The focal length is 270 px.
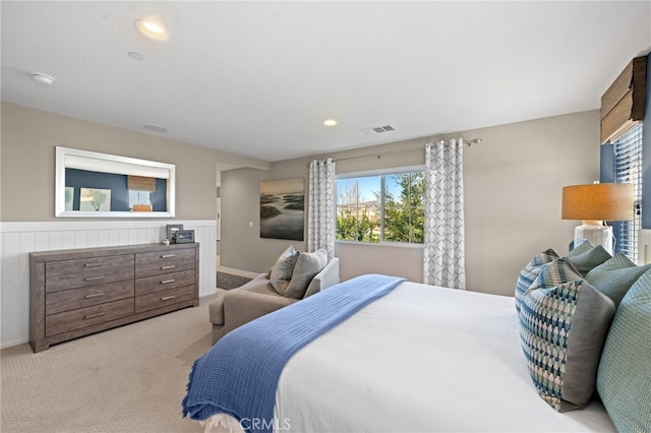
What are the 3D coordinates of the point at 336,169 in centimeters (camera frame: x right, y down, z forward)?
(19, -84, 484)

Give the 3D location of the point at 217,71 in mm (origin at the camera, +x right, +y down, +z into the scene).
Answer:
(-857, -1147, 2168)

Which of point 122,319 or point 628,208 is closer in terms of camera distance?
point 628,208

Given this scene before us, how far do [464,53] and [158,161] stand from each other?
3947mm

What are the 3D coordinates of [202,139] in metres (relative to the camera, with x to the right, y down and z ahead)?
(-1.84, -1.15, 4.12)

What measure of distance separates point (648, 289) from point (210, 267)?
475cm

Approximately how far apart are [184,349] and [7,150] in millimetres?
2666

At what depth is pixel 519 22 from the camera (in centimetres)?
161

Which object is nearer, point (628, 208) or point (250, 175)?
point (628, 208)

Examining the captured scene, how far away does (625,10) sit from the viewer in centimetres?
152

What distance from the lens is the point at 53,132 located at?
9.97 ft

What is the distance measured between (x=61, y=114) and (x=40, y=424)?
3049 mm

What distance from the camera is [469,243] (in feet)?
11.8

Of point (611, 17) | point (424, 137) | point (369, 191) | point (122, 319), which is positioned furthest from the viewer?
point (369, 191)

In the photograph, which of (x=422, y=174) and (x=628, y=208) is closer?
(x=628, y=208)

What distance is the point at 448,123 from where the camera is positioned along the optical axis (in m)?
3.35

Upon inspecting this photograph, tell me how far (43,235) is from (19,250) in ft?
0.74

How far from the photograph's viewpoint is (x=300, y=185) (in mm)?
5254

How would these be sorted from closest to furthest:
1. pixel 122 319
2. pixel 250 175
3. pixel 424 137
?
1. pixel 122 319
2. pixel 424 137
3. pixel 250 175

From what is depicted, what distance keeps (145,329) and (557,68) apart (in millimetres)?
4629

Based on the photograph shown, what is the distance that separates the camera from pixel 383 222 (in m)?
4.51

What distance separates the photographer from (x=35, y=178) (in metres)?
2.93

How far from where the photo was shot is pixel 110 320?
120 inches
